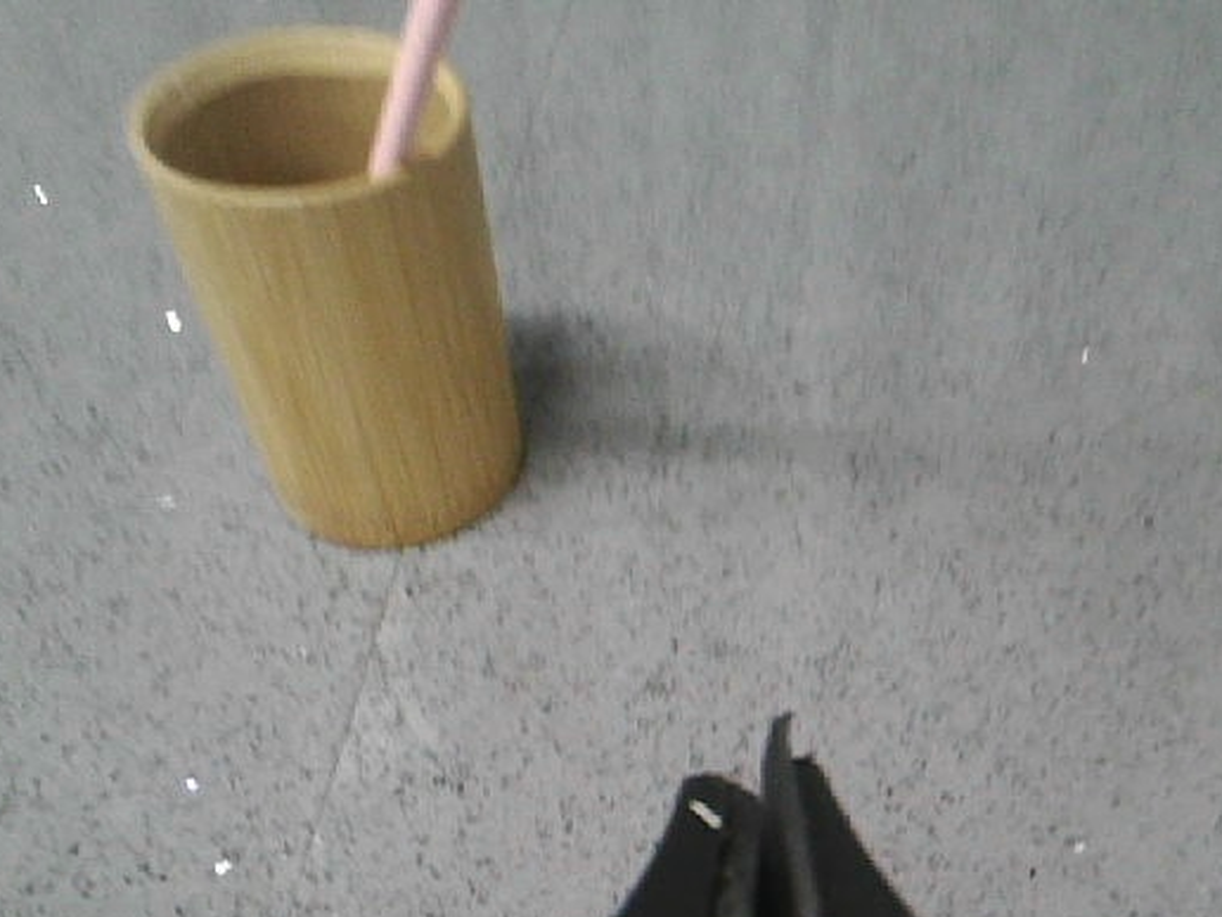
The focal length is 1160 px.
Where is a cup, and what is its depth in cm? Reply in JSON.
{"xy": [344, 285], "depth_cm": 28.9}
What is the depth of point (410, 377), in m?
0.319
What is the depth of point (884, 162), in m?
0.508
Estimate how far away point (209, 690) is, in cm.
33.4
